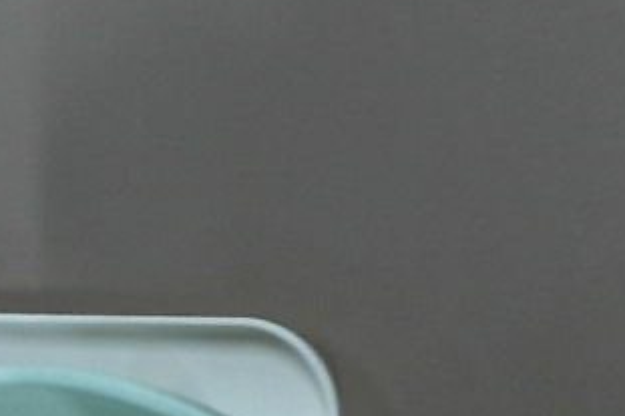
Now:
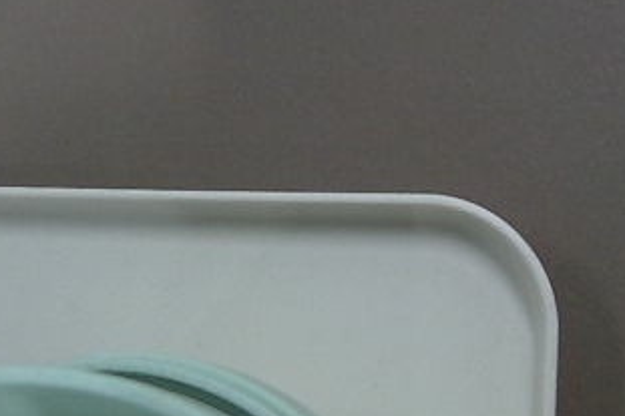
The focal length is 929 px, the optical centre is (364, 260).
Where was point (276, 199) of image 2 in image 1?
[144, 321]
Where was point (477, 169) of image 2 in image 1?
[289, 296]
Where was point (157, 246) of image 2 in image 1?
[64, 353]
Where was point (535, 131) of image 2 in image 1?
[328, 268]
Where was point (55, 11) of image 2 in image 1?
out of view
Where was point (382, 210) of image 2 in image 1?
[219, 329]
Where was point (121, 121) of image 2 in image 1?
[37, 258]
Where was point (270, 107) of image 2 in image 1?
[142, 248]
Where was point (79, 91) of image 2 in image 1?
[6, 235]
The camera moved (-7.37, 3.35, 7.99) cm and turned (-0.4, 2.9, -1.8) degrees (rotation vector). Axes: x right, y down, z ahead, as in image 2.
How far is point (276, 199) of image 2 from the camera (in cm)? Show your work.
In image 1: (144, 321)
Lens distortion: small
Corrected for the turn = (144, 321) rotated by (0.4, -2.9, 1.8) degrees = (92, 307)
Parallax in x = 92 - 276 = -184 px
Pixels from centre = 92 - 364 = -272 px
Depth = (focal length * move right - pixels from centre * move ahead) / parallax = (929 * (-7.37) - (-272) * 7.99) / (-184) = (-6846.73 - (-2173.28)) / (-184) = -4673.45 / (-184) = 25.4 cm
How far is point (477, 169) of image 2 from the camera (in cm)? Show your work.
In image 1: (289, 296)
Lens distortion: small
Corrected for the turn = (289, 296) rotated by (0.4, -2.9, 1.8) degrees = (240, 287)
Parallax in x = 240 - 477 = -237 px
Pixels from centre = 240 - 364 = -124 px
Depth = (focal length * move right - pixels from centre * move ahead) / parallax = (929 * (-7.37) - (-124) * 7.99) / (-237) = (-6846.73 - (-990.76)) / (-237) = -5855.97 / (-237) = 24.7 cm
